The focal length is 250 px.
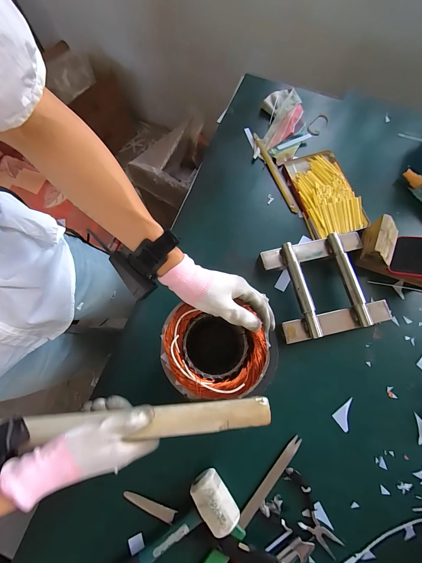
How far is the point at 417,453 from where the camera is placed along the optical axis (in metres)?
0.409

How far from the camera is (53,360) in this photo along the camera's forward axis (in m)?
0.510

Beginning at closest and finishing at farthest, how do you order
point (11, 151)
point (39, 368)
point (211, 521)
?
point (211, 521) < point (39, 368) < point (11, 151)

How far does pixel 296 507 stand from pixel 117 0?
1.578 m

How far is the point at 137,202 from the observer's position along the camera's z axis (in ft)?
0.958

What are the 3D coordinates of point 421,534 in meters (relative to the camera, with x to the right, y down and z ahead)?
(0.313, 0.376, 0.375)

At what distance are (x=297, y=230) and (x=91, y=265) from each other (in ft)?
1.397

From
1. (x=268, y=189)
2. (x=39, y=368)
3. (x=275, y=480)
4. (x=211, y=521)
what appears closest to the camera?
(x=211, y=521)

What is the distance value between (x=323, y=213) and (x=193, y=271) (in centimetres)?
34.4

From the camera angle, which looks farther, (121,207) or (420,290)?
(420,290)

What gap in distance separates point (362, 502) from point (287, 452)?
0.131 metres

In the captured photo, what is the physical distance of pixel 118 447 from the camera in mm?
278

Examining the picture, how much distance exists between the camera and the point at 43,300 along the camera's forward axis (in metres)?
0.343

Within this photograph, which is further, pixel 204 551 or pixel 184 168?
pixel 184 168

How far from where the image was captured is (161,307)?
1.515 feet

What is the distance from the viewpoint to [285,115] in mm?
580

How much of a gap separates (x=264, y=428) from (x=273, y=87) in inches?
29.03

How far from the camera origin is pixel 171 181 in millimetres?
920

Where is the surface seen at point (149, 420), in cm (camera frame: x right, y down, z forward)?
(-6.9, 15.6, 28.2)

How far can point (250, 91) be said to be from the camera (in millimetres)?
623

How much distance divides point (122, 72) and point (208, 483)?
1.624m

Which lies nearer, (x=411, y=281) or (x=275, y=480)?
(x=275, y=480)

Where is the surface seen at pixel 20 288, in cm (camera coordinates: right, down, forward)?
(-24.2, 1.0, 32.1)
